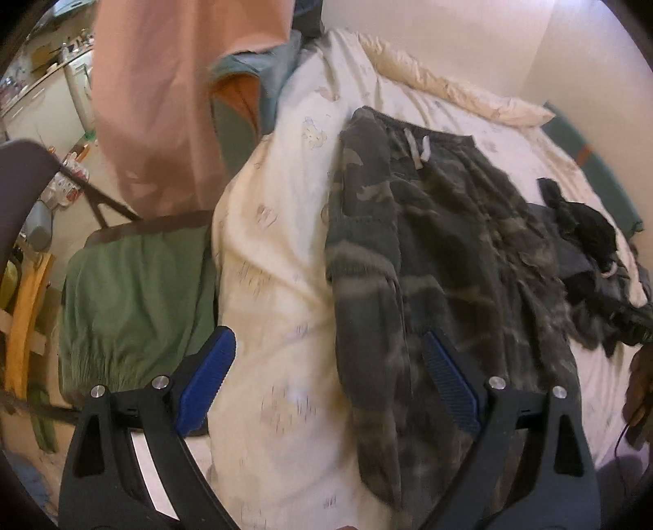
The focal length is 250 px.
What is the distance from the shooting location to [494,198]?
409 millimetres

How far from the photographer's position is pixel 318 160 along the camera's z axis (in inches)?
13.98

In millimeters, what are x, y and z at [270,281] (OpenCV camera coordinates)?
(-68, 23, 290)

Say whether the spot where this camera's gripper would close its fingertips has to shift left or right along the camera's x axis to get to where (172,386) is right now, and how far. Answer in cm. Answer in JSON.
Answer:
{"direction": "left", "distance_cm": 5.2}

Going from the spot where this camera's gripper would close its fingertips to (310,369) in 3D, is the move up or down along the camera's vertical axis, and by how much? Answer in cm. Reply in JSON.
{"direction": "down", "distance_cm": 7.5}

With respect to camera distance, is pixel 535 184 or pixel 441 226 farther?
pixel 535 184

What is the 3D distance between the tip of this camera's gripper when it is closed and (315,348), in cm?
13.2

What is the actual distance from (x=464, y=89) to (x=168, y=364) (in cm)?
119.4

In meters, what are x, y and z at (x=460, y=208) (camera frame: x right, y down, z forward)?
(0.205, -0.084, 0.346)

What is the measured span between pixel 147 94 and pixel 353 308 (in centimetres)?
54.6

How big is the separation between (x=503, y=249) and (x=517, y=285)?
73 mm

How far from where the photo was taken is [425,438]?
0.668 ft

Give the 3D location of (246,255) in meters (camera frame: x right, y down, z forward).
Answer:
(-0.100, -0.008, 0.296)

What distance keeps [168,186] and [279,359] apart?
534mm

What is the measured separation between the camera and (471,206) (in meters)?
0.339

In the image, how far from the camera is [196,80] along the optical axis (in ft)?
1.105

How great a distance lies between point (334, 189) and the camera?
0.335 metres

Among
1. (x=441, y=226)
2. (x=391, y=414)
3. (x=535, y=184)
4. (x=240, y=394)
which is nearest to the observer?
(x=391, y=414)

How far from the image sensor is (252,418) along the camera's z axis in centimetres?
21.5

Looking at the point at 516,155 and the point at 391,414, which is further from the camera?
the point at 516,155

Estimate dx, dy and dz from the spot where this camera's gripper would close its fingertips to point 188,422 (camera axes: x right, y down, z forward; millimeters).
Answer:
(-45, 17, -71)

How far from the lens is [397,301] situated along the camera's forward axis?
0.849ft

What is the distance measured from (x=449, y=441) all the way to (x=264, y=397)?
8.19 inches

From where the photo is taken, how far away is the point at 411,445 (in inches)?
7.82

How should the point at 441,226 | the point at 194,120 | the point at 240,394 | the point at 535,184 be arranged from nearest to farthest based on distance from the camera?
1. the point at 240,394
2. the point at 441,226
3. the point at 194,120
4. the point at 535,184

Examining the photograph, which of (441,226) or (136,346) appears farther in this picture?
(441,226)

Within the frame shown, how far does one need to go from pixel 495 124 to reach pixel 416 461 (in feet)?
3.591
